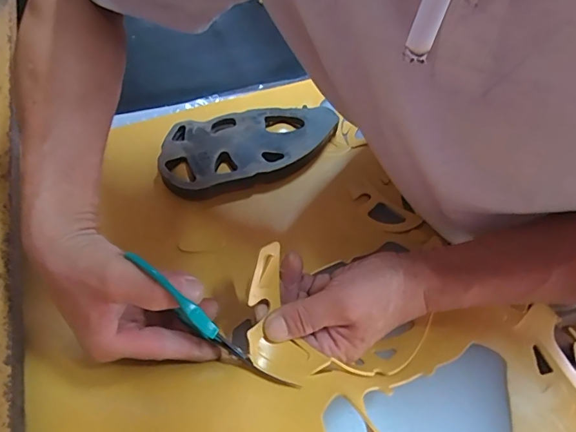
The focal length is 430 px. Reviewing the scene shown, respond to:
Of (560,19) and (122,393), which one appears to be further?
(122,393)

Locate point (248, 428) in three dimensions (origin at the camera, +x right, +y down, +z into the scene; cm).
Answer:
(-2.7, 14.6, 29.7)

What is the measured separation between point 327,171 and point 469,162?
0.766 feet

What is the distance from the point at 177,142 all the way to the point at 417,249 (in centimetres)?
29.2

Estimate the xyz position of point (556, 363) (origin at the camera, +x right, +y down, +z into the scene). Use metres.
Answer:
(0.236, 0.130, 0.394)

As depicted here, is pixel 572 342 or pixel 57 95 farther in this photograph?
pixel 572 342

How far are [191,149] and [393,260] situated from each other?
0.885 ft

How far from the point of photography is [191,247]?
436 millimetres

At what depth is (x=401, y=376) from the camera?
367 mm

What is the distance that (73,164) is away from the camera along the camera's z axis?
0.326m

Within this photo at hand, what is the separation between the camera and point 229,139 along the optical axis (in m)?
0.514

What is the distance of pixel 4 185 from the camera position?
1.352ft

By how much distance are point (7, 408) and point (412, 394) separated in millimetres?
312

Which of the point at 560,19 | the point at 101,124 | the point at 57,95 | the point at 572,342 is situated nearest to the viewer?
the point at 560,19

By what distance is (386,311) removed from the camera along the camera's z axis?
0.323 meters

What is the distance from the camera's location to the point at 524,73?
0.803 ft

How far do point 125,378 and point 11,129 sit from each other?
0.316m

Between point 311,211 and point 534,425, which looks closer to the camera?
point 534,425

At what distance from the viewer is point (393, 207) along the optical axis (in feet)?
1.594

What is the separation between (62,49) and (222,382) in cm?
28.5

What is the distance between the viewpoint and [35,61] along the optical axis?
0.324 m

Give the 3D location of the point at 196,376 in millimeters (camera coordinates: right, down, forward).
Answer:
(-68, 120, 319)

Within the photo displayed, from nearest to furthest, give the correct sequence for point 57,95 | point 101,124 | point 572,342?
point 57,95
point 101,124
point 572,342
